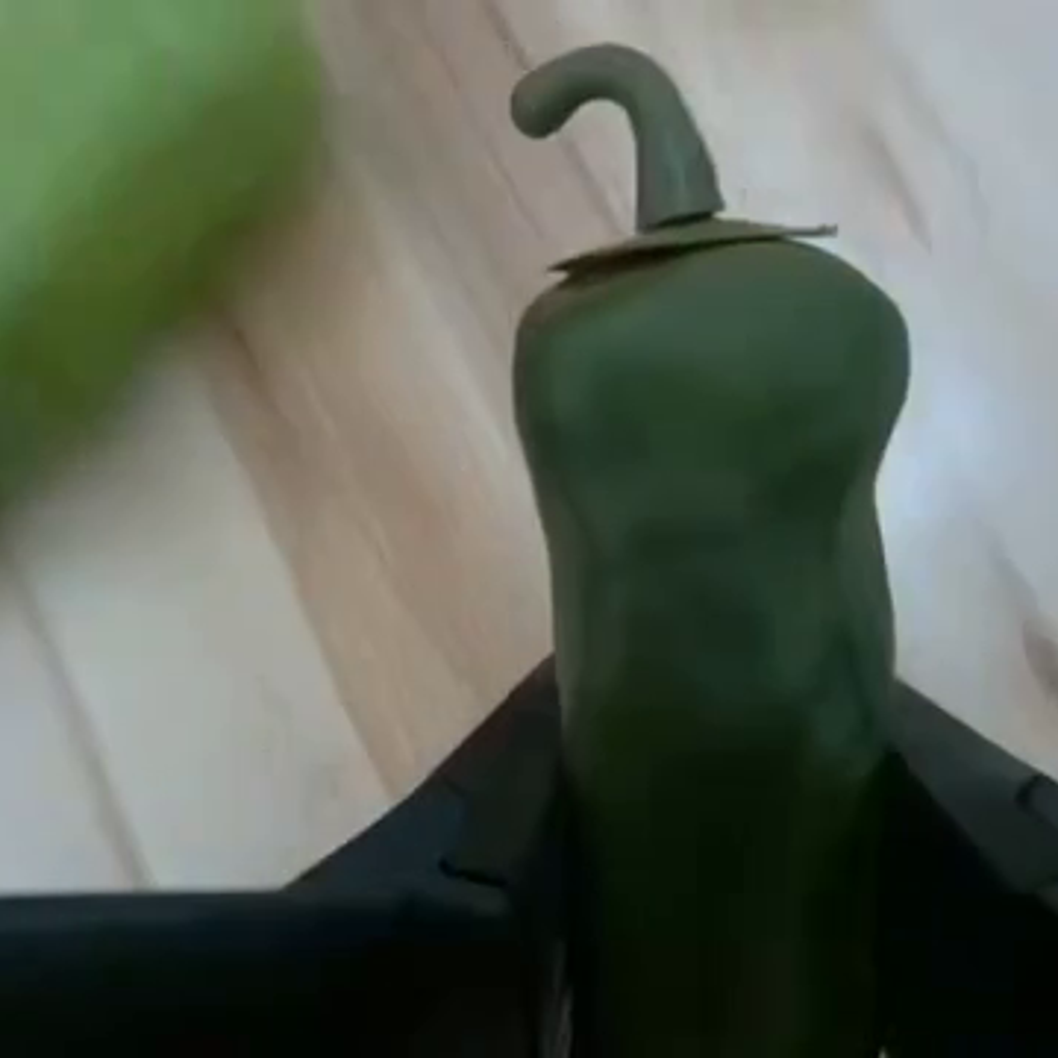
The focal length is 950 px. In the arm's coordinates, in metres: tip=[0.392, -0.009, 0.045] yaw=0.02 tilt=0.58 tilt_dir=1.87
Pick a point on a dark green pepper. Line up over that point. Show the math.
Dark green pepper: at (709, 342)
Going straight down, the gripper lands at: (708, 696)
Gap right in the picture ≈ 0.005 m
Gap up in the picture ≈ 0.026 m
Picture right, in the arm's axes = (cos(yaw), sin(yaw)) = (cos(0.02), sin(0.02)) = (1.000, 0.020)
Picture up, in the arm's axes = (-sin(yaw), cos(yaw)) = (-0.020, 1.000)
Move = gap right × picture right + gap up × picture up = 0.005 × (1.000, 0.020) + 0.026 × (-0.020, 1.000) = (0.004, 0.026) m
Goal = tip + move = (0.392, -0.009) + (0.004, 0.026) = (0.396, 0.017) m
Distance to move = √(0.004² + 0.026²) = 0.026 m
Lined up before moving (within 0.02 m)? 0.026 ≥ 0.02, so no
